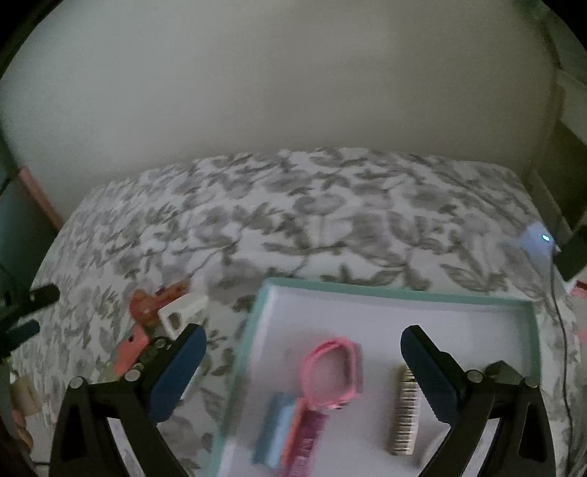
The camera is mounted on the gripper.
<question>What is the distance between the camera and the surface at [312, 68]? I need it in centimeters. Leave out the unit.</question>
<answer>33.9</answer>
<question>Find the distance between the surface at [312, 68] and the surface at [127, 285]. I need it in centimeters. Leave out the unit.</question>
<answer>47.2</answer>
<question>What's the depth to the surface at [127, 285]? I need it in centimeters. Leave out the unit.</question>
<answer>29.1</answer>
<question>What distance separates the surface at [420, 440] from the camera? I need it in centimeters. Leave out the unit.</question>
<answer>12.0</answer>
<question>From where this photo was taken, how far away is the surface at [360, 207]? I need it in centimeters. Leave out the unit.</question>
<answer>29.8</answer>
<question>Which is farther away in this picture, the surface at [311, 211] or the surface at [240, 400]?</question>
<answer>surface at [311, 211]</answer>
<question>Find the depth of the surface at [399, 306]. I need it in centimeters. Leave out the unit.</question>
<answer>20.4</answer>
